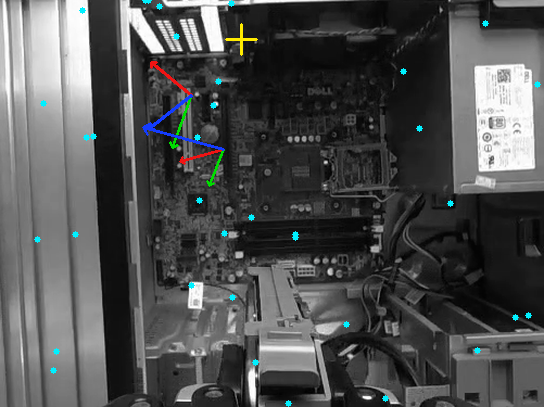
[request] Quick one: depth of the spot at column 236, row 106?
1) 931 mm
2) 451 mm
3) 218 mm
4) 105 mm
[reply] 2) 451 mm
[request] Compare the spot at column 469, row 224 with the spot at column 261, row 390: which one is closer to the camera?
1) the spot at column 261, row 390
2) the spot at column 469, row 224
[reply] 1) the spot at column 261, row 390
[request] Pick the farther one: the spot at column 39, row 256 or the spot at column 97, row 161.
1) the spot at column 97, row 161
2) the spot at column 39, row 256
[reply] 2) the spot at column 39, row 256
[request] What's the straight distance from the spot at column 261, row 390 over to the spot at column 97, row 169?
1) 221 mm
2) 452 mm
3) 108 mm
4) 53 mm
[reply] 1) 221 mm
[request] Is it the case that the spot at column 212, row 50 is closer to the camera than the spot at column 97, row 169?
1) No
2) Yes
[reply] 1) No
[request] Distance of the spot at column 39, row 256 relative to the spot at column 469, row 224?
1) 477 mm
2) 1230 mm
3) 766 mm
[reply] 1) 477 mm
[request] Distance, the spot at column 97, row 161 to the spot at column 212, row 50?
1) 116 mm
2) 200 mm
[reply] 2) 200 mm
